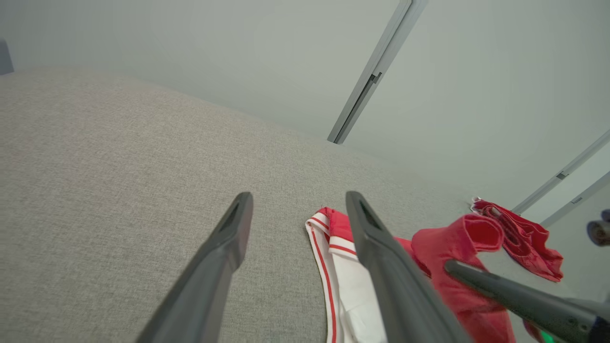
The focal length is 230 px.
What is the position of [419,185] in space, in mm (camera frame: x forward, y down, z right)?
(497, 7, 240)

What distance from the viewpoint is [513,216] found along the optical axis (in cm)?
44.4

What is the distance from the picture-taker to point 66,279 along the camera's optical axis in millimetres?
151

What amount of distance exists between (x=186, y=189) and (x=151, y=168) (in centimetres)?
4.5

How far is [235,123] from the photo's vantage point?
400mm

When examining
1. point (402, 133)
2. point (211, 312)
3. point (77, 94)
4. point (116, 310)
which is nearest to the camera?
point (211, 312)

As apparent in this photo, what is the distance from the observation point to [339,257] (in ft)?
0.78

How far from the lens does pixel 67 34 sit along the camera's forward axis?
0.57 meters

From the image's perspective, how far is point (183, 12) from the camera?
0.57m

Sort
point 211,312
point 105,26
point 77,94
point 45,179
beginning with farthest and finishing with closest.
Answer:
point 105,26 > point 77,94 > point 45,179 > point 211,312

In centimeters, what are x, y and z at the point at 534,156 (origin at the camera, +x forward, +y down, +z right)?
(92.4, -10.3, 93.4)

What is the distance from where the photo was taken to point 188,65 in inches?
25.42

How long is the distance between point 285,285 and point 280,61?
62.7 cm

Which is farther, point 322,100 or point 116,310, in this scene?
point 322,100

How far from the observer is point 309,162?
0.38 m

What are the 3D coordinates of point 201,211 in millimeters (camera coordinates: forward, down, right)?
(230, 29, -104)

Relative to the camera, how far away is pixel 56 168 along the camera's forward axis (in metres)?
0.20

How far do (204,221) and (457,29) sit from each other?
0.82 meters

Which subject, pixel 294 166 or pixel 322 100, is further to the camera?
pixel 322 100

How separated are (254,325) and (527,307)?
0.18 meters

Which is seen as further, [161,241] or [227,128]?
[227,128]

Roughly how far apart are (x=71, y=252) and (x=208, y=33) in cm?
62.7

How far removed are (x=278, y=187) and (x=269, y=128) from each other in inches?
7.16
